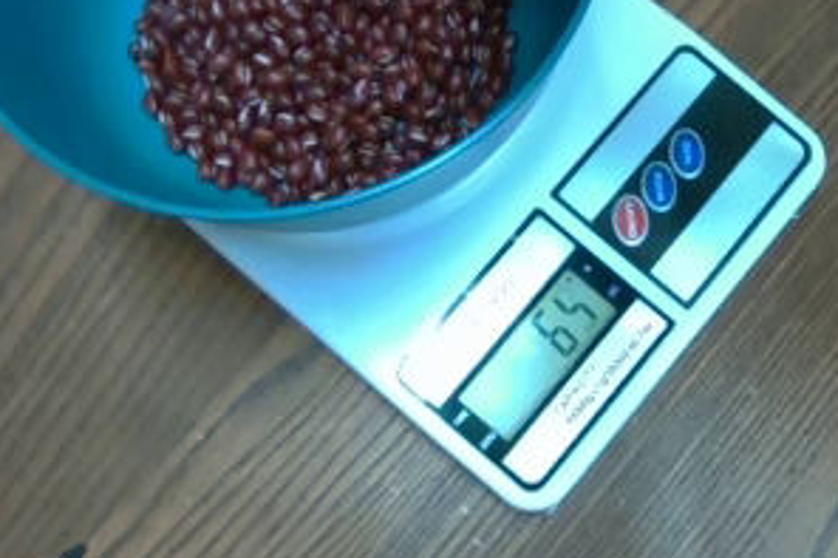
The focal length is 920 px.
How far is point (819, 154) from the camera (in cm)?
29.5
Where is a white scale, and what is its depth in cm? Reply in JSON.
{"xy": [513, 304], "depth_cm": 28.1}
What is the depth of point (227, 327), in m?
0.30
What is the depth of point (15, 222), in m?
0.31
